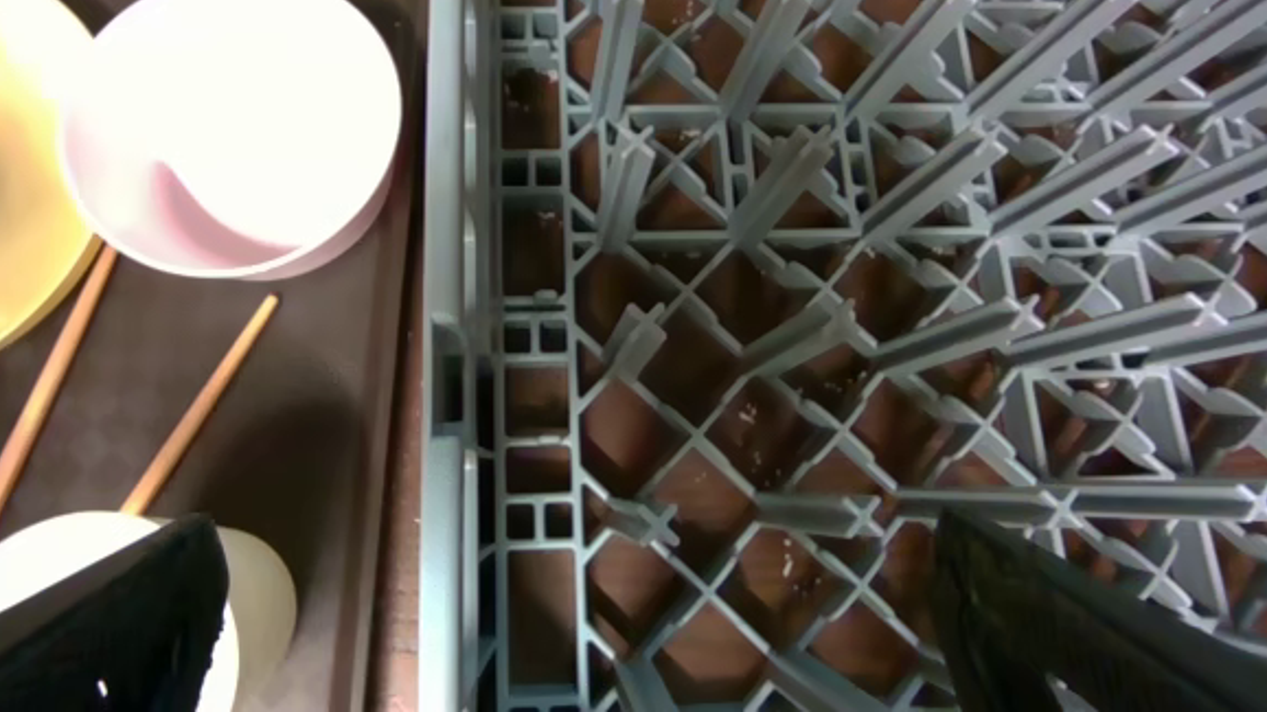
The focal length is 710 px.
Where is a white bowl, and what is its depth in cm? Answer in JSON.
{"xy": [242, 121], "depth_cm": 29.2}
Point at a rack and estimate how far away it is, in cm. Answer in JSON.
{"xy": [785, 253], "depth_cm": 28.8}
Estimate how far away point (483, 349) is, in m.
0.228
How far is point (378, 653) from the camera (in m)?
0.249
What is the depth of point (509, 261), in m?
0.280
